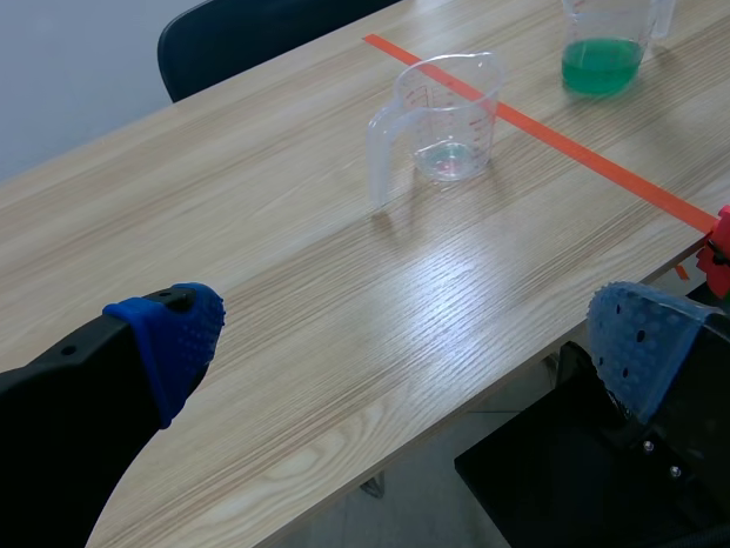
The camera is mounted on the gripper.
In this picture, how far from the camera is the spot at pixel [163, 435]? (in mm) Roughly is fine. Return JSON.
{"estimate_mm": 327}
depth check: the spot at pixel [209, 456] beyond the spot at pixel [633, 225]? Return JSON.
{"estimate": false}
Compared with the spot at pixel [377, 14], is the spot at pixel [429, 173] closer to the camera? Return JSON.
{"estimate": true}
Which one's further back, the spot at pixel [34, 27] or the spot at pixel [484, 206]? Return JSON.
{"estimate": "spot at pixel [34, 27]"}
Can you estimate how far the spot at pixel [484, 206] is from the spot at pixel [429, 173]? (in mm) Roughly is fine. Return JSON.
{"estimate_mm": 65}
